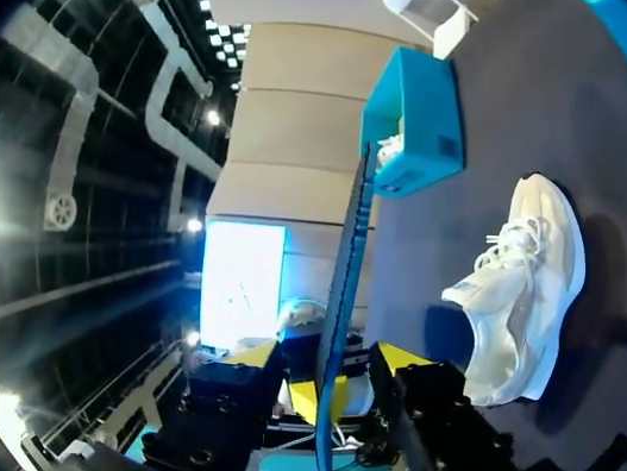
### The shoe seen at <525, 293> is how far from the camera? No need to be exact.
17 cm

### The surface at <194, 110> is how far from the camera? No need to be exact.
502 cm

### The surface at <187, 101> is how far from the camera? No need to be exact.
468 cm

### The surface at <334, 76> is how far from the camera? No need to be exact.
221 cm

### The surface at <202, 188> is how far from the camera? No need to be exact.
557 cm

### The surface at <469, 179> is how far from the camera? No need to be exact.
41 cm

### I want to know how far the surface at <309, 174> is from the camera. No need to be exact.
233 cm

